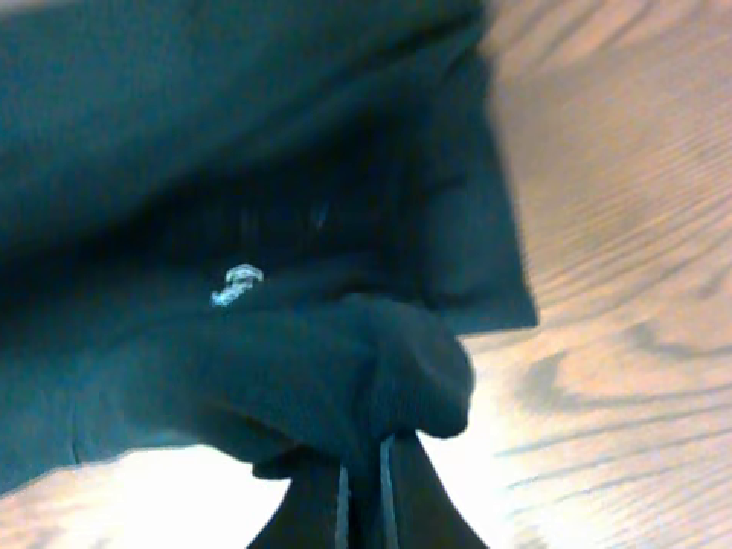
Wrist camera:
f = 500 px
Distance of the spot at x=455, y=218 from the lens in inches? 13.0
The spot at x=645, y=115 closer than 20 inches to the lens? yes
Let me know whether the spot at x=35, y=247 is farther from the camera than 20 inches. no
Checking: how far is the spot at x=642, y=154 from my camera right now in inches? 12.9
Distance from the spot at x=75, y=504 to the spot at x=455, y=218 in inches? 12.5
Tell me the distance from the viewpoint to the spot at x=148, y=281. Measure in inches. 12.6
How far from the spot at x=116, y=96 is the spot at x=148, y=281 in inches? 4.8
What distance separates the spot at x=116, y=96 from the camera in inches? 12.5
